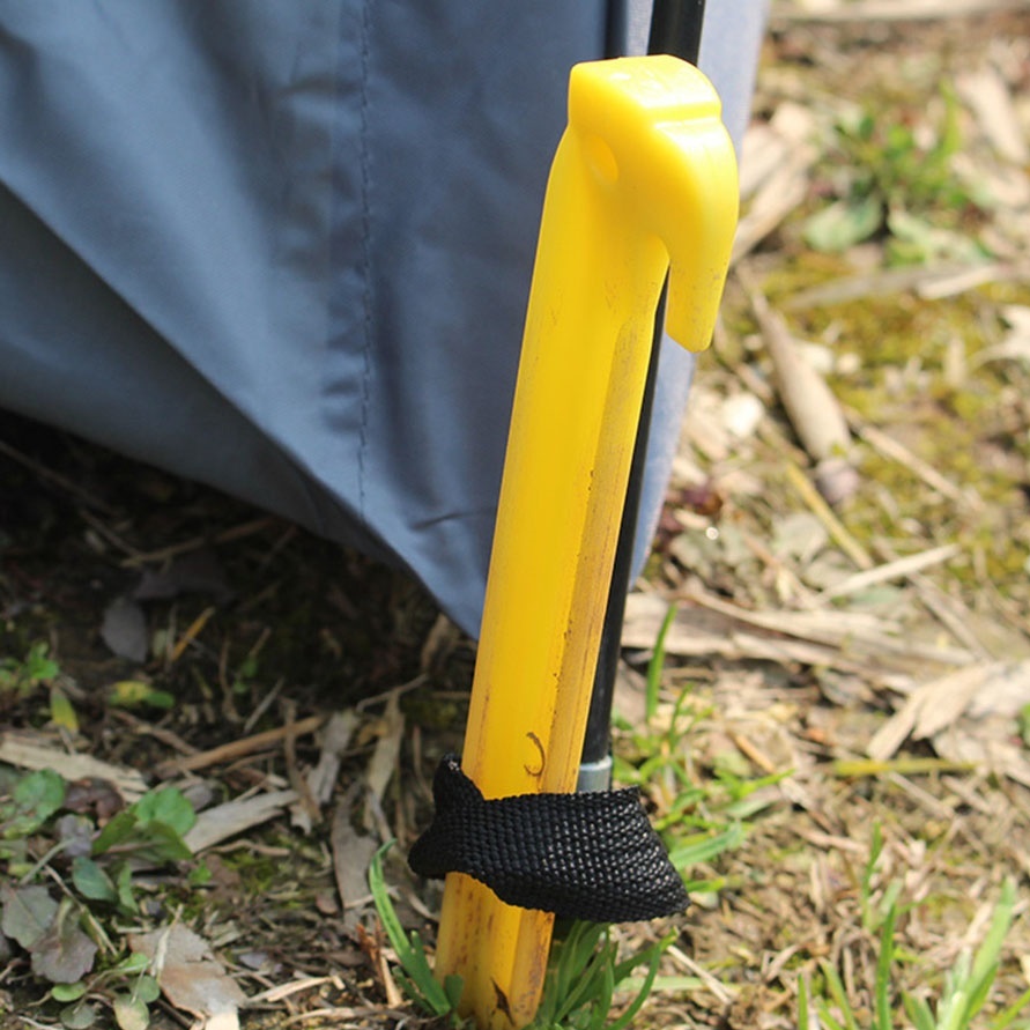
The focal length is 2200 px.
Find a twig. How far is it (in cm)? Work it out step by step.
Pixel: (243, 746)
Endpoints: (160, 770), (324, 720)
Apparent span = √((324 − 160)² + (770 − 720)²) = 171 px
Real span ≈ 3.9 cm
Distance from the camera = focal length × real span / apparent span = 2200 × 3.9 / 171 = 50.2 cm
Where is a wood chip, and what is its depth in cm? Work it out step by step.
Pixel: (236, 817)
Endpoints: (185, 840), (296, 792)
Apparent span = √((296 − 185)² + (840 − 792)²) = 121 px
Real span ≈ 2.7 cm
Distance from the camera = focal length × real span / apparent span = 2200 × 2.7 / 121 = 49.1 cm
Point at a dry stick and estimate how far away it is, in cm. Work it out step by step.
Pixel: (806, 400)
Endpoints: (743, 271), (847, 495)
Apparent span = √((847 − 743)² + (495 − 271)²) = 247 px
Real span ≈ 7.1 cm
Distance from the camera = focal length × real span / apparent span = 2200 × 7.1 / 247 = 63.2 cm
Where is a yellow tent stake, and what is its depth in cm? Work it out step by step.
Pixel: (583, 459)
Endpoints: (465, 1014), (659, 57)
Apparent span = √((659 − 465)² + (1014 − 57)²) = 976 px
Real span ≈ 17.5 cm
Distance from the camera = focal length × real span / apparent span = 2200 × 17.5 / 976 = 39.4 cm
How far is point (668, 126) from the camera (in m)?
0.36
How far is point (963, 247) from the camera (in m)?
0.70
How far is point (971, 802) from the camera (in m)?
0.54
